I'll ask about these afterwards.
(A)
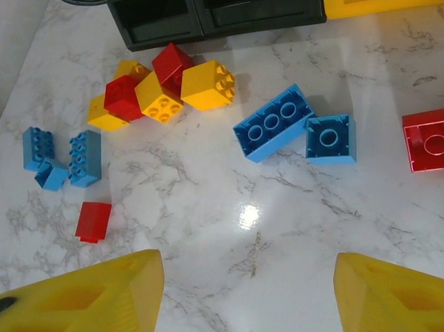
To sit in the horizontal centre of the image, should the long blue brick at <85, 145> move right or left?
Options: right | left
right
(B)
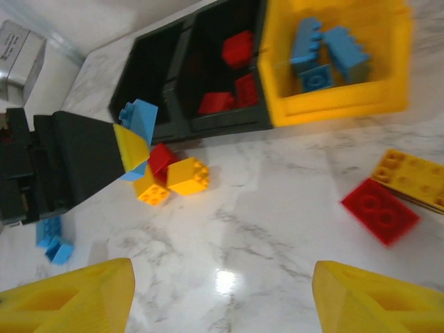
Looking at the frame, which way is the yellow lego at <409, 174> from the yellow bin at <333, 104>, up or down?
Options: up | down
down
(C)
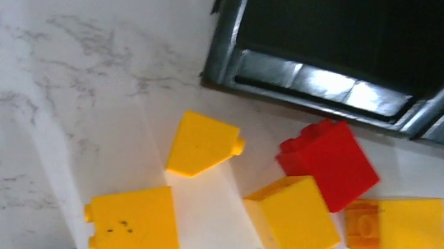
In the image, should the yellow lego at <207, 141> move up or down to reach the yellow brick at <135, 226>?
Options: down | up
down
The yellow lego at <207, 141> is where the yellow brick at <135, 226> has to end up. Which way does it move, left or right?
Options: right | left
right
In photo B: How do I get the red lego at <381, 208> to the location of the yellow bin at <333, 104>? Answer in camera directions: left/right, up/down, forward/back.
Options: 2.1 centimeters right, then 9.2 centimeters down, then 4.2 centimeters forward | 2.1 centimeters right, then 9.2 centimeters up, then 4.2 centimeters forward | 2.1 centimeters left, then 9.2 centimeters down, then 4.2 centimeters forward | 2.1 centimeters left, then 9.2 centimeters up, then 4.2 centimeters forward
2.1 centimeters left, then 9.2 centimeters up, then 4.2 centimeters forward
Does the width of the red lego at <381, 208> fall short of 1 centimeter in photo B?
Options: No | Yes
No
